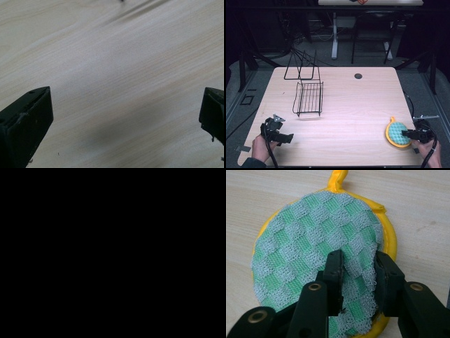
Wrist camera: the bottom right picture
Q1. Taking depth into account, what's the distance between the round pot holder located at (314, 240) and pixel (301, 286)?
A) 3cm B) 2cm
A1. A

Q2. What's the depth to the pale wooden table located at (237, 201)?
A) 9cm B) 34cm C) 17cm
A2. C

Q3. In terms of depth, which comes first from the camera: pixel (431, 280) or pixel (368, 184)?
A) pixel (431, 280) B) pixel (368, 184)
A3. A

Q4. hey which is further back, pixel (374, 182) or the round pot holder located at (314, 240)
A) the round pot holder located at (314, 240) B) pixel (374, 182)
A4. B

